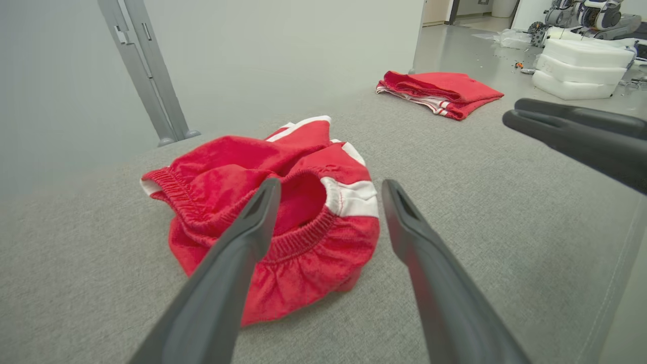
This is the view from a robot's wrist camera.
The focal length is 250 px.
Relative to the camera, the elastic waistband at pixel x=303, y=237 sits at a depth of 14 cm.
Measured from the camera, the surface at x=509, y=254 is 21 cm away.
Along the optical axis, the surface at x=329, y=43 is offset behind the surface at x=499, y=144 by 45 cm.
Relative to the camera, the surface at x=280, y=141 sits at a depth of 24 cm.
